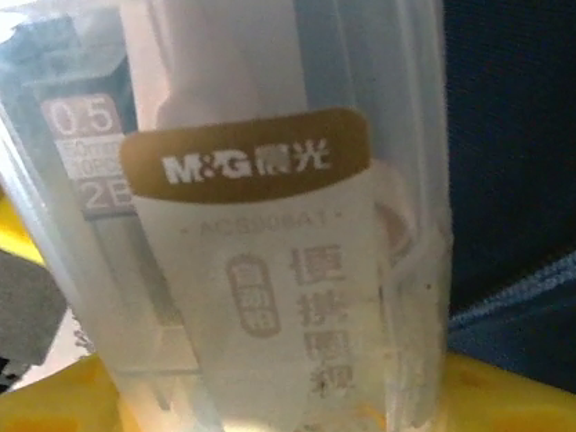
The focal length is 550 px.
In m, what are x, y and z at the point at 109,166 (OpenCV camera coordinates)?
(-0.020, -0.006, 0.061)

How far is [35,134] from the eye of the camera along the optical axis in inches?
2.34

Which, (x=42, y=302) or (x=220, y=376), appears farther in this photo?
(x=42, y=302)

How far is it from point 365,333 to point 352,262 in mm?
12

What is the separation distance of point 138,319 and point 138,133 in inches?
1.09

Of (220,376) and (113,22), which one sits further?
(220,376)

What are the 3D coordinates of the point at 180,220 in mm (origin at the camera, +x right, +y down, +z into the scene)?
(-13, 0, 64)

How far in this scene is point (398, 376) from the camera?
0.078 meters

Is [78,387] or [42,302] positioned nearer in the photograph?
[78,387]

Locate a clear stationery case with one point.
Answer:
(243,185)

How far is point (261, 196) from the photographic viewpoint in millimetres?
62

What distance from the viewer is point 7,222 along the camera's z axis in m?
0.133

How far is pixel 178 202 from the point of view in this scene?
63 millimetres

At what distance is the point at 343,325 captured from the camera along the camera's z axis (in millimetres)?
73

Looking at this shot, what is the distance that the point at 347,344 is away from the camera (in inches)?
2.93

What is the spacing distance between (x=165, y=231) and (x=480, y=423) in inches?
1.83

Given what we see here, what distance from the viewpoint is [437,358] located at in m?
0.080
